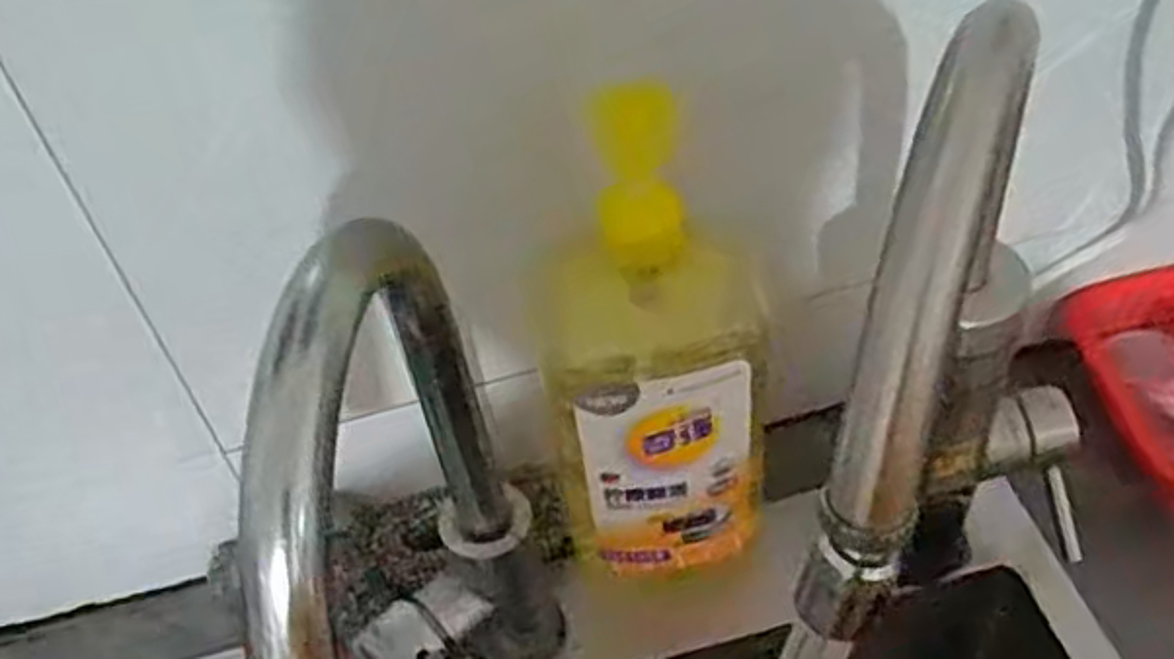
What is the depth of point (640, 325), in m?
0.47
